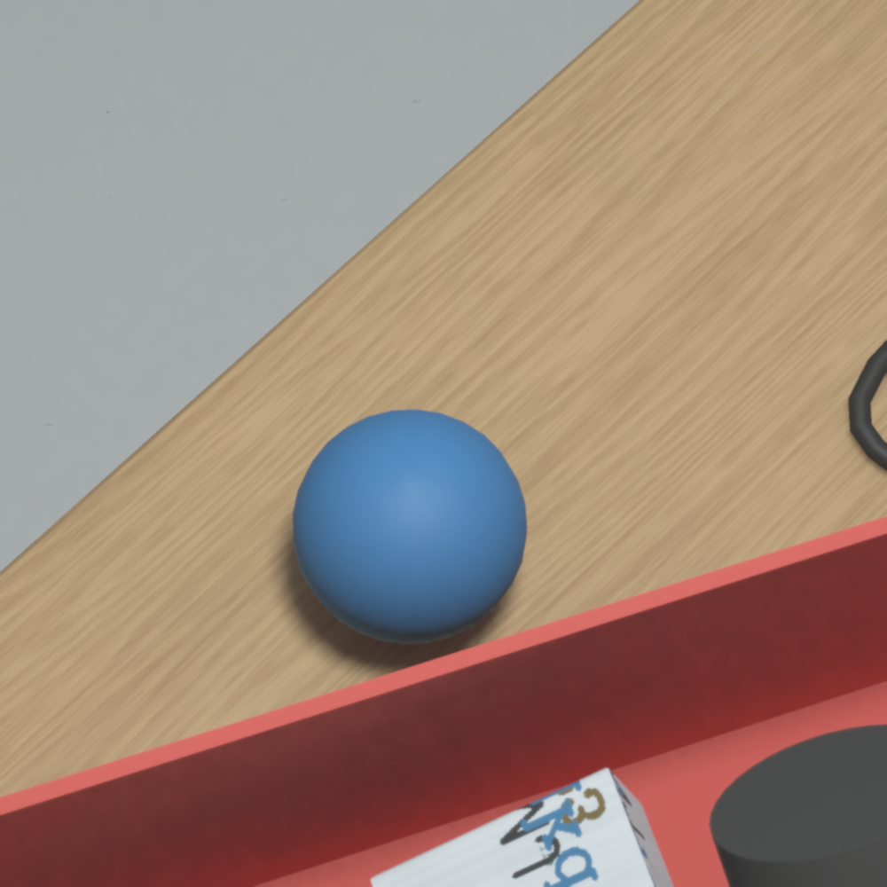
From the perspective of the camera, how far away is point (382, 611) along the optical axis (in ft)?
3.081

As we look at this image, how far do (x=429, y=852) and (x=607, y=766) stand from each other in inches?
4.60

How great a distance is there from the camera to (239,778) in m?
0.867

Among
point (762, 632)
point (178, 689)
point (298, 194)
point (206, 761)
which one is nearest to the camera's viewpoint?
point (206, 761)

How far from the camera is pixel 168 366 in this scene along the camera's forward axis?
6.078 feet

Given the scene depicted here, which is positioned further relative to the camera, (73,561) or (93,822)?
(73,561)

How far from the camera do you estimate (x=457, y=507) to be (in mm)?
932

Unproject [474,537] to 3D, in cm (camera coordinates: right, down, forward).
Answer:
(0.9, 2.6, 93.4)

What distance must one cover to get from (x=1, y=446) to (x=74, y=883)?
0.953 m

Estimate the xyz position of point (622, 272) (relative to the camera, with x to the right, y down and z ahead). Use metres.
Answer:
(0.055, -0.052, 1.035)

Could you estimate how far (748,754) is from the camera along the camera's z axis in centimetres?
96.6

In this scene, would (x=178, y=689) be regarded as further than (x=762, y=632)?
Yes

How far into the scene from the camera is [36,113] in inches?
75.62

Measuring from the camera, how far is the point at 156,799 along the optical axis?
2.824 feet

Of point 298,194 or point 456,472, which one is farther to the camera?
point 298,194

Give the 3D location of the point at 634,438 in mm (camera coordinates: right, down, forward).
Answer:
(57, -1, 1011)

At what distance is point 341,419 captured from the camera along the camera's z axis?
1.013 metres

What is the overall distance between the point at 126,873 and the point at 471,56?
1094mm

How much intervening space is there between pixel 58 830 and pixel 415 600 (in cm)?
13.1

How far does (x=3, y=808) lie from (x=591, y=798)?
0.478 feet

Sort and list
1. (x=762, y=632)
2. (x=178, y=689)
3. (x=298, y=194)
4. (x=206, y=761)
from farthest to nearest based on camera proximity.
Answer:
1. (x=298, y=194)
2. (x=178, y=689)
3. (x=762, y=632)
4. (x=206, y=761)

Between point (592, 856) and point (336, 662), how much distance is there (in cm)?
16.2

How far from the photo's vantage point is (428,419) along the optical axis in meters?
0.949
